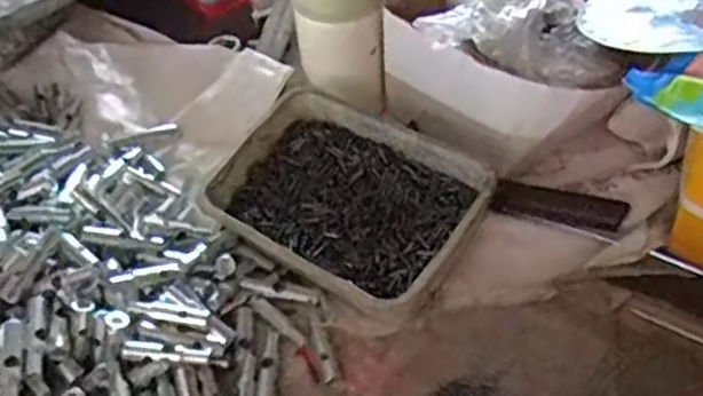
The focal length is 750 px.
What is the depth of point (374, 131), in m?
0.48
